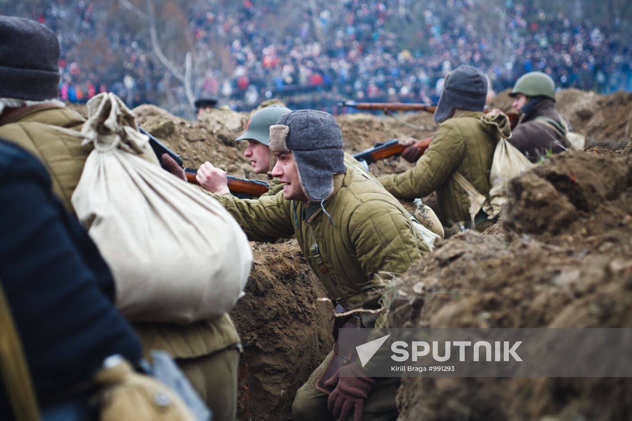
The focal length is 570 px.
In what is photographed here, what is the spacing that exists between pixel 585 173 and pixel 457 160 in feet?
10.3

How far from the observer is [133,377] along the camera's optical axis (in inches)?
58.4

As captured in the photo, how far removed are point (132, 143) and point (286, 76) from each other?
95.2ft

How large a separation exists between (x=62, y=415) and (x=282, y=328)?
11.3 feet

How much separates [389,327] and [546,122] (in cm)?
513

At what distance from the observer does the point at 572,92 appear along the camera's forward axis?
1467 cm

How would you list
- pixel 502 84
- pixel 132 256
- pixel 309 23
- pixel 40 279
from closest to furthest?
1. pixel 40 279
2. pixel 132 256
3. pixel 502 84
4. pixel 309 23

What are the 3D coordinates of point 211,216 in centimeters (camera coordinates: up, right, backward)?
(-2, -40, -217)

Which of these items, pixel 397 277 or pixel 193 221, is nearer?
pixel 193 221

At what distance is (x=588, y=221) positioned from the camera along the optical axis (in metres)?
2.42

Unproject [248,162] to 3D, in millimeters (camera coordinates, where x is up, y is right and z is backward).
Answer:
(672, -942, -8078)

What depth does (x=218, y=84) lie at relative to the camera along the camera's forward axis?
31719 millimetres

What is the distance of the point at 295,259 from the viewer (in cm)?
536

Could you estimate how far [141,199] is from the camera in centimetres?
209

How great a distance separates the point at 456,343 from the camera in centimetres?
207

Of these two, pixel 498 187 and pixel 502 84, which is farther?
pixel 502 84

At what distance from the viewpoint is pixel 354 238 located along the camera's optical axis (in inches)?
134

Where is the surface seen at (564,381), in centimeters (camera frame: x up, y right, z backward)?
(-48, 70, -162)

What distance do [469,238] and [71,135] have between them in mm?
1841

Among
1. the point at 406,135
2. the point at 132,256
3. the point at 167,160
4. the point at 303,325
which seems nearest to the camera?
the point at 132,256

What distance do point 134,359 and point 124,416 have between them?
0.21 m

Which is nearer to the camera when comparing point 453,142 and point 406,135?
point 453,142

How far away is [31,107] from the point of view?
246 cm
